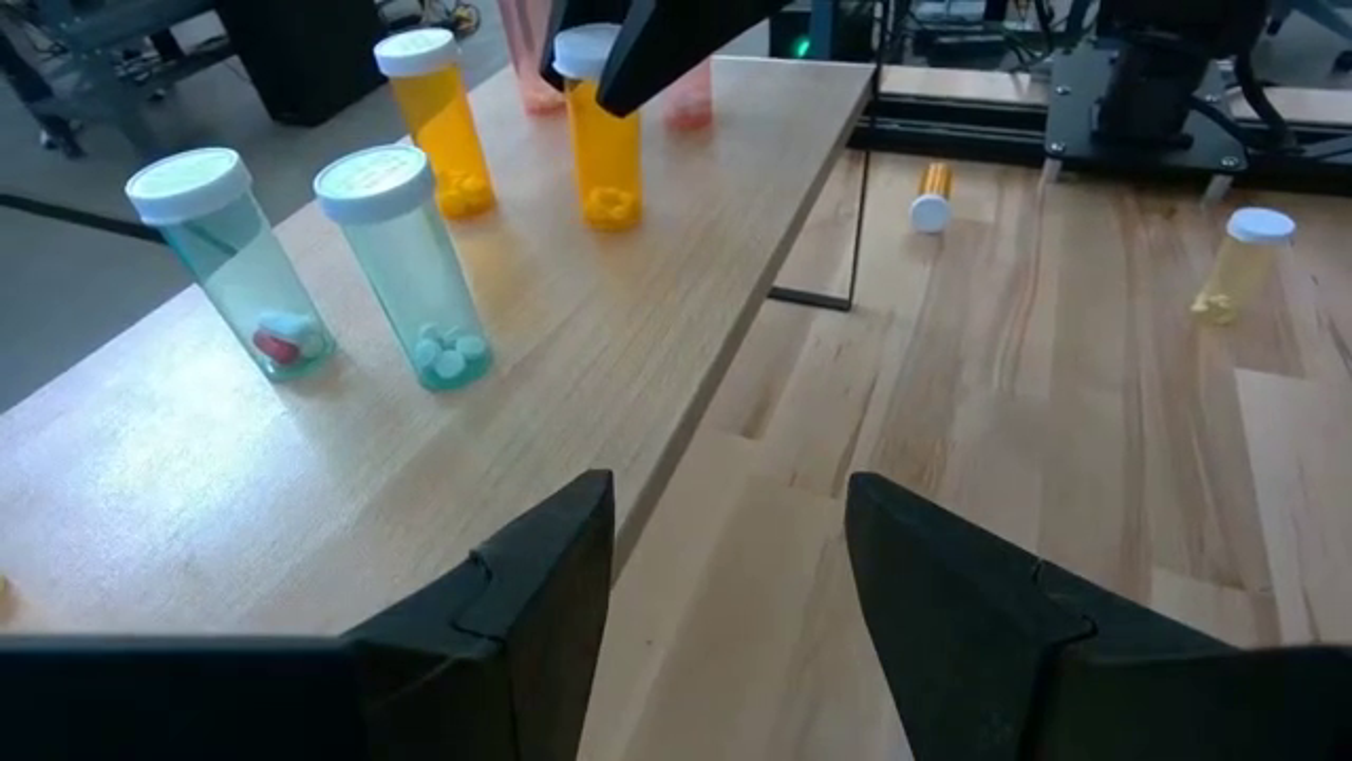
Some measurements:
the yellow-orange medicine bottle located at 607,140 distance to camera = 23 cm
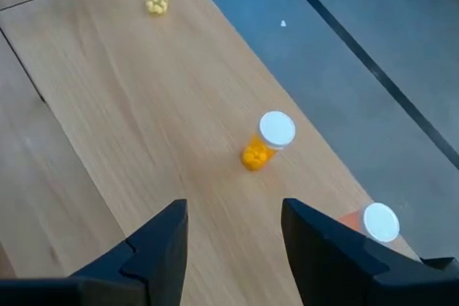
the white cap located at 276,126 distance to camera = 22 cm
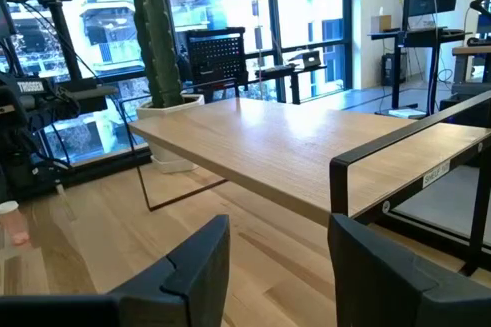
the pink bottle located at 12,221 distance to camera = 47 cm
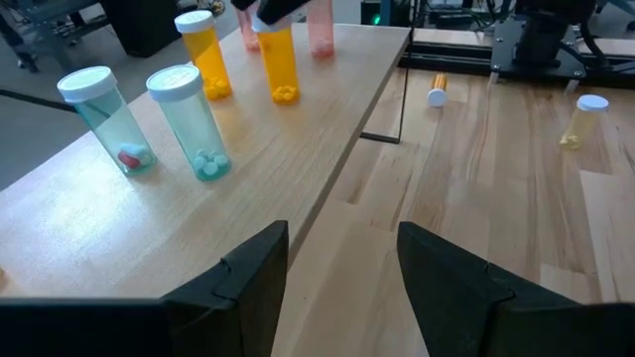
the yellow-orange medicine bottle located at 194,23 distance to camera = 22 cm
